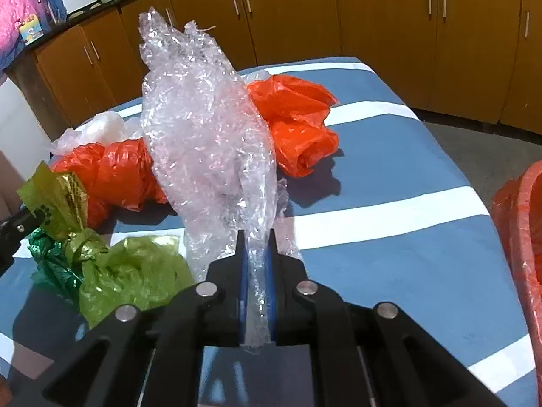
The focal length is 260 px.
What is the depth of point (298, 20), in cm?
88.8
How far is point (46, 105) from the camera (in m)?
1.035
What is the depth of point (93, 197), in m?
0.190
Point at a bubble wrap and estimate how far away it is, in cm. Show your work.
Position in the image: (206, 135)
Edge pixels: (163, 189), (274, 156)
Size in the image = √((274 - 163)² + (189 - 156)²) = 116 px
Physical size ≈ 5.2 cm
Depth = focal length · physical size / size in the image = 260 · 5.2 / 116 = 11.7 cm
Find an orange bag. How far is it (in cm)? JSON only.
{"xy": [295, 106], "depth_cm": 16.8}
